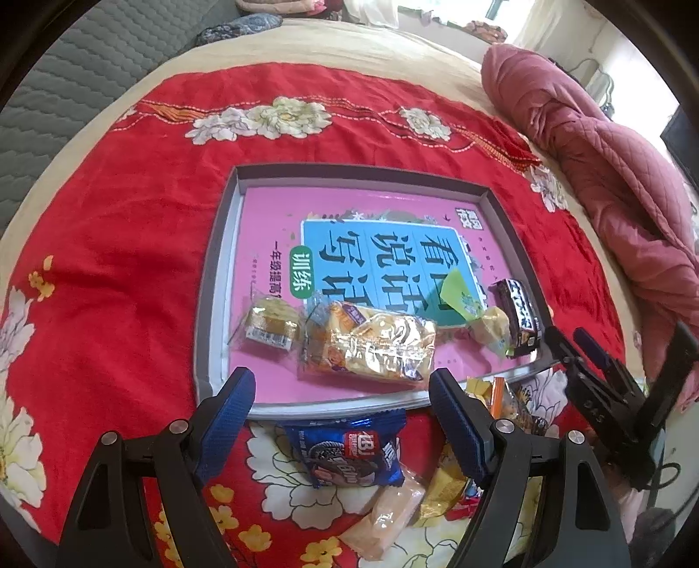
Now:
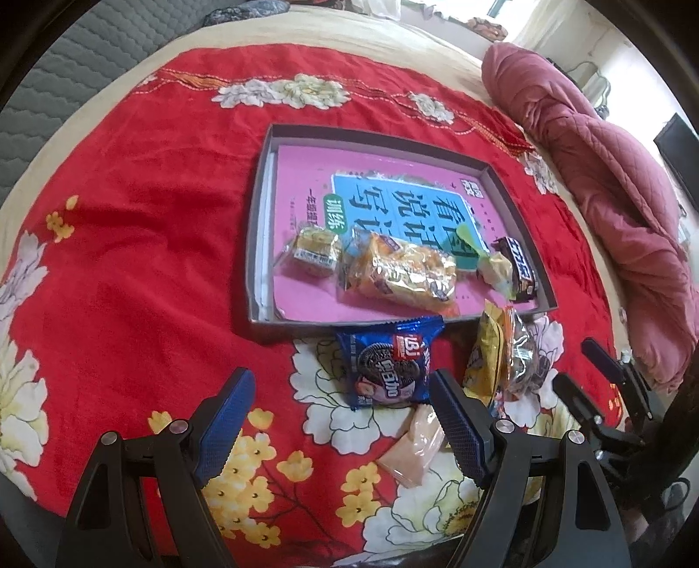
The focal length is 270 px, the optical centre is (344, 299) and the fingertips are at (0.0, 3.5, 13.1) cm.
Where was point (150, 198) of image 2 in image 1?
[113, 261]
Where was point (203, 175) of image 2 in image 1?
[163, 232]
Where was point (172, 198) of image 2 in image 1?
[133, 260]
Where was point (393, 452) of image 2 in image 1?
[353, 531]
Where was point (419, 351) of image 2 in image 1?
[374, 451]
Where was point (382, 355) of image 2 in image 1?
[333, 453]
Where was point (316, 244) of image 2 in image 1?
[270, 321]
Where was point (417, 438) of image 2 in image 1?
[380, 519]
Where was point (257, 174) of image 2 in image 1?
[213, 233]
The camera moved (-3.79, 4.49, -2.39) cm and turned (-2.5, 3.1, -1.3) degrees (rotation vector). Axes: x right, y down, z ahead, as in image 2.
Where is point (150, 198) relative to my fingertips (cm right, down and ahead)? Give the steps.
In image 1: (113, 261)
Lens distortion: too large to triangulate
Estimated depth ≈ 18.8 cm
Right of the camera ≈ -17.8 cm
Down from the camera ≈ -9.3 cm
Offset = (right, down, depth) − fingertips = (-17.8, -9.3, 18.8) − (0.0, 3.5, 13.1) = (-17.8, -12.8, 5.7) cm
Would closing now pinch that exact spot? no
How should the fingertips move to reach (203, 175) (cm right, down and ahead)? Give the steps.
In image 1: (163, 232)
Lens distortion: too large to triangulate
Estimated depth ≈ 21.2 cm
Right of the camera ≈ -13.4 cm
Down from the camera ≈ -11.8 cm
Offset = (right, down, depth) − fingertips = (-13.4, -11.8, 21.2) − (0.0, 3.5, 13.1) = (-13.4, -15.3, 8.1) cm
Would closing now pinch that exact spot? no
